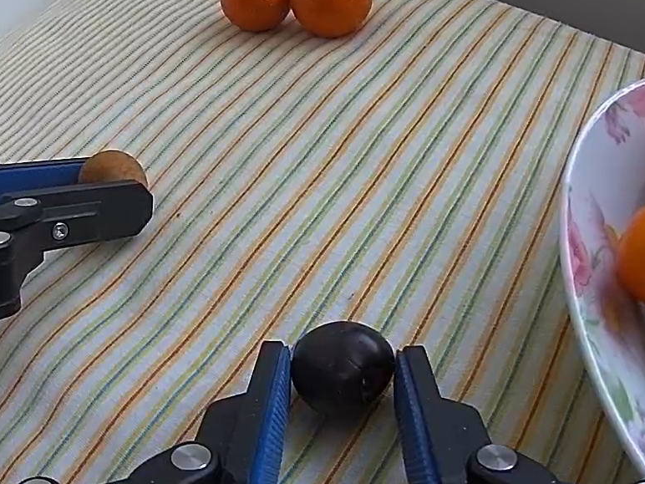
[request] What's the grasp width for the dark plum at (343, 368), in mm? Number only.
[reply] 24
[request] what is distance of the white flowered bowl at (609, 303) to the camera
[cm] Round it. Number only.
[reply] 11
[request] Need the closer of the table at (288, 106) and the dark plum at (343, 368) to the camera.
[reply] dark plum
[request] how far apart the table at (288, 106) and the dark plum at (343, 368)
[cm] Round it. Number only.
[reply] 12
